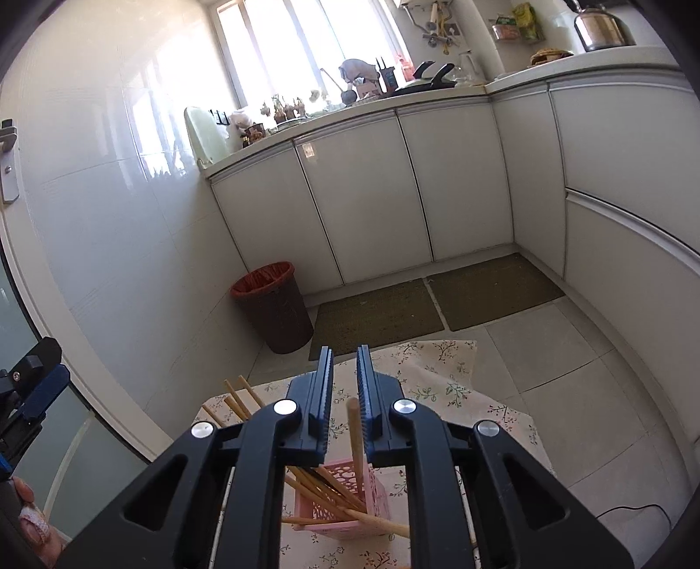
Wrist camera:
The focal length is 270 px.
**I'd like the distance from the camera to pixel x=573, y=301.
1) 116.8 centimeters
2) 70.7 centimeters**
2) 70.7 centimeters

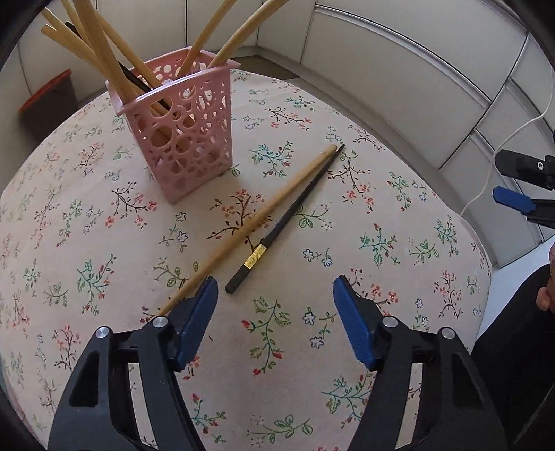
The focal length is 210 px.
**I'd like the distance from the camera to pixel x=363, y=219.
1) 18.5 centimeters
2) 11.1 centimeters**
1) 18.5 centimeters

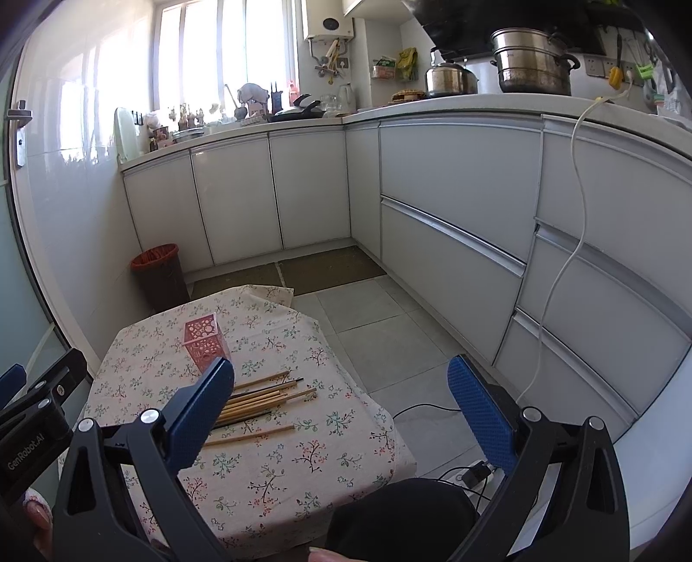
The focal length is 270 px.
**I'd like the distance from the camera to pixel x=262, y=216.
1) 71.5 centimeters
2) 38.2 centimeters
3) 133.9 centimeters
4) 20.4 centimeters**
3) 133.9 centimeters

